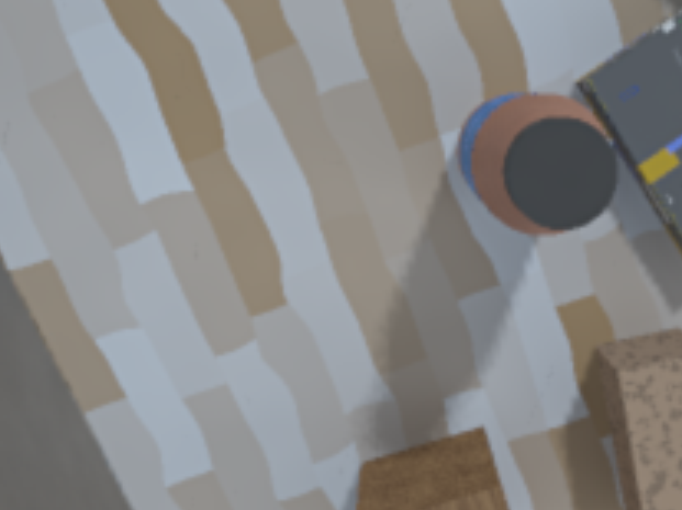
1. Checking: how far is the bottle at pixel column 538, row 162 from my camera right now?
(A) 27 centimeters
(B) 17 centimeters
A
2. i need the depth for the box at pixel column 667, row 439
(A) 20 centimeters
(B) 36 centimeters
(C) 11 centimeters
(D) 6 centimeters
B
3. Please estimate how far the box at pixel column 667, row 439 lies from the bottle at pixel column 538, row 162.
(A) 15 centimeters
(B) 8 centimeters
A
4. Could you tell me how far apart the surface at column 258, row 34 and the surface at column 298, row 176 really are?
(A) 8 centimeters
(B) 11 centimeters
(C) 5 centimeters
C
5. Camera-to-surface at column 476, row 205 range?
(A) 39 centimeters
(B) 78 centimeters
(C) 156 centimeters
A
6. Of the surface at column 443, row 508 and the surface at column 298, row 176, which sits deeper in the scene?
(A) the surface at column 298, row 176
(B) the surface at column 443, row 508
A
